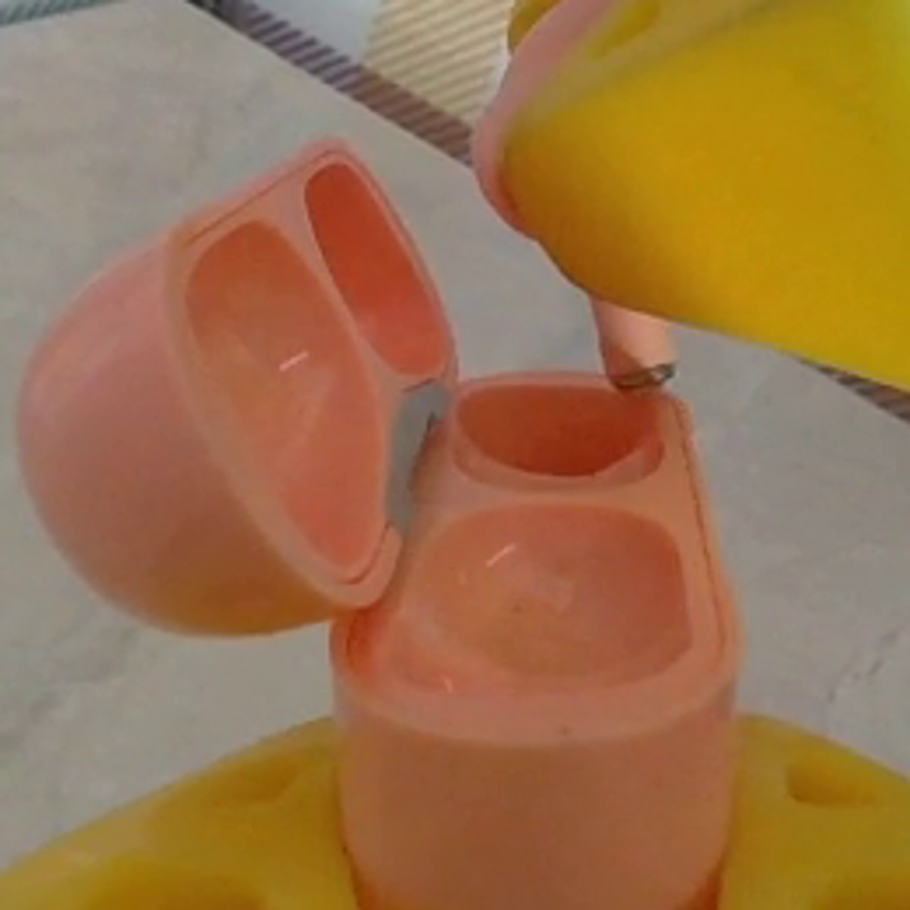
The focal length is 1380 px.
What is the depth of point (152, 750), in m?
0.387
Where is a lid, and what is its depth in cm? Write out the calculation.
Position in the image: (215, 411)
Endpoints: (149, 246), (359, 606)
Apparent size = √((359 − 149)² + (606 − 246)²) = 417 px
True size ≈ 2.0 cm
Distance = focal length × true size / apparent size = 1380 × 2.0 / 417 = 6.6 cm
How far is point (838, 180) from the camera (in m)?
0.075
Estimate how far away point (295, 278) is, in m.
0.083
